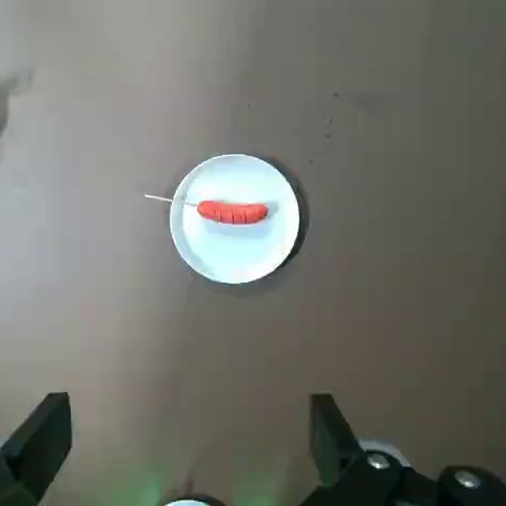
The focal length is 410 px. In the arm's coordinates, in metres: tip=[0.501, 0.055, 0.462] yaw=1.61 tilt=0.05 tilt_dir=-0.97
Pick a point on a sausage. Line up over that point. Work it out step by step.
Sausage: pixel (233, 213)
Spot straight below the gripper: (225, 247)
Error right in the image ≈ 0.013 m
Error up in the image ≈ 0.051 m
Image right, in the arm's axes = (cos(yaw), sin(yaw)) = (cos(1.61), sin(1.61)) = (-0.039, 0.999)
Image up, in the arm's axes = (-sin(yaw), cos(yaw)) = (-0.999, -0.039)
Move = error right · image right + error up · image up = 0.013 · (-0.039, 0.999) + 0.051 · (-0.999, -0.039) = (-0.051, 0.011) m
Goal = tip + move = (0.501, 0.055) + (-0.051, 0.011) = (0.450, 0.066) m
Distance to move = √((-0.051)² + 0.011²) = 0.052 m
Lined up before the move (within 0.02 m)? 0.052 ≥ 0.02, so no
